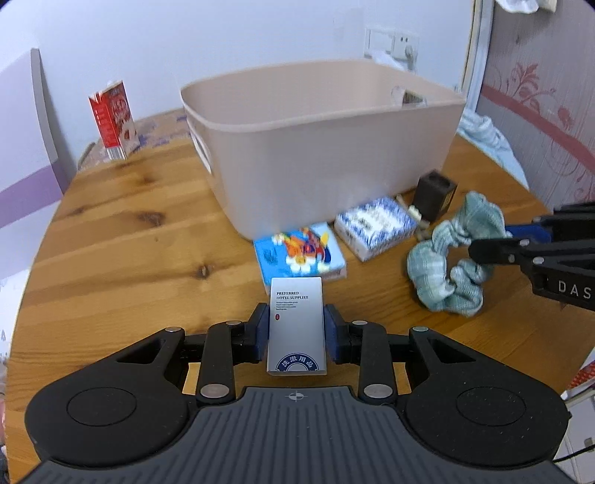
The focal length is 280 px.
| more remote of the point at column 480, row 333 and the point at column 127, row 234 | the point at column 127, row 234 |
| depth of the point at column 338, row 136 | 186 millimetres |
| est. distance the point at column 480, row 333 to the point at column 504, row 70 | 847 millimetres |
